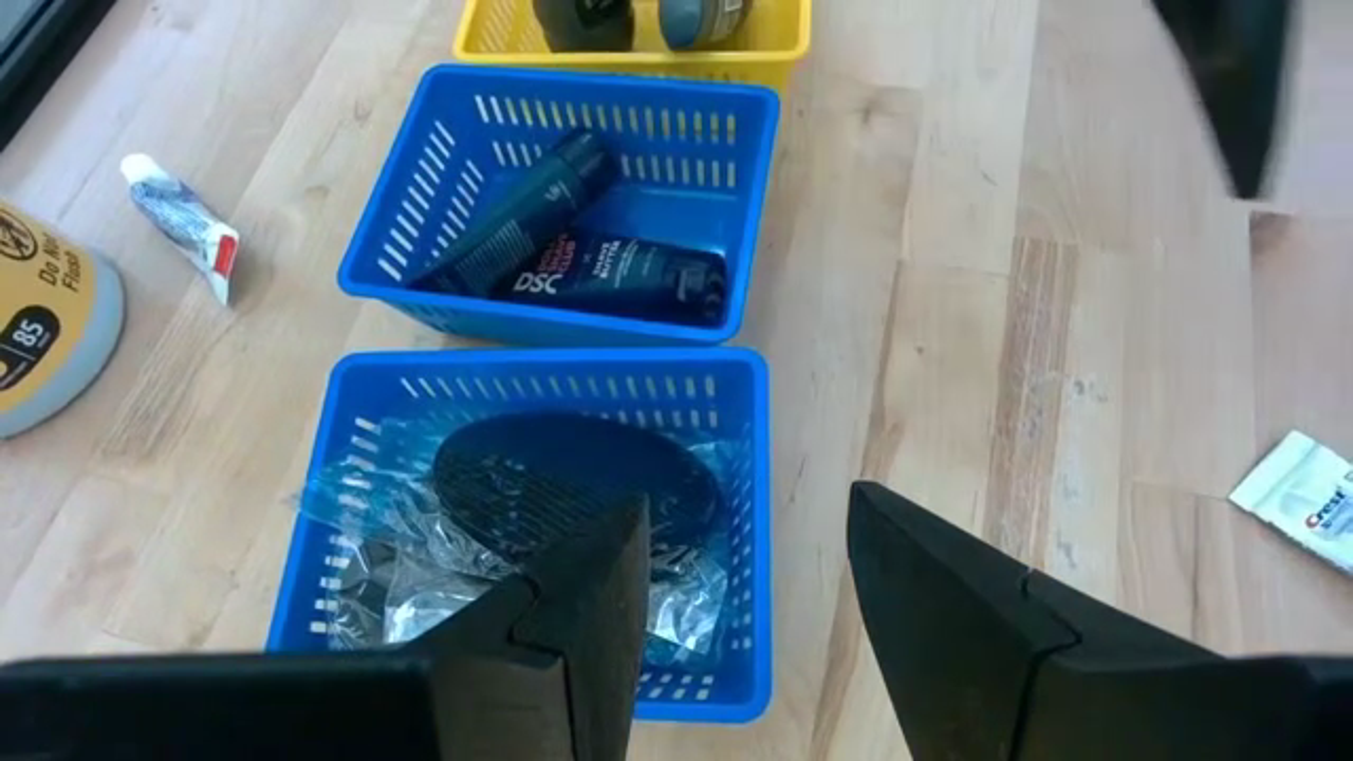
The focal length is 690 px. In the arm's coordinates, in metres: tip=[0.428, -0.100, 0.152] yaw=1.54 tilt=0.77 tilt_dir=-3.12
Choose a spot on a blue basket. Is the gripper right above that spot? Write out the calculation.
Blue basket: pixel (664, 390)
Going straight down, the gripper lands at: (733, 600)
Error right in the picture: about -0.022 m
Error up in the picture: about 0.070 m
Picture right, in the arm's axes = (cos(yaw), sin(yaw)) = (cos(1.54), sin(1.54)) = (0.031, 1.000)
Picture up, in the arm's axes = (-sin(yaw), cos(yaw)) = (-1.000, 0.031)
Move = error right * picture right + error up * picture up = -0.022 * (0.031, 1.000) + 0.070 * (-1.000, 0.031) = (-0.071, -0.020) m
Target = tip + move = (0.428, -0.100) + (-0.071, -0.020) = (0.357, -0.120) m
Distance to move = sqrt((-0.071)^2 + (-0.020)^2) = 0.074 m
Lined up (within 0.02 m)? 0.074 >= 0.02, so no
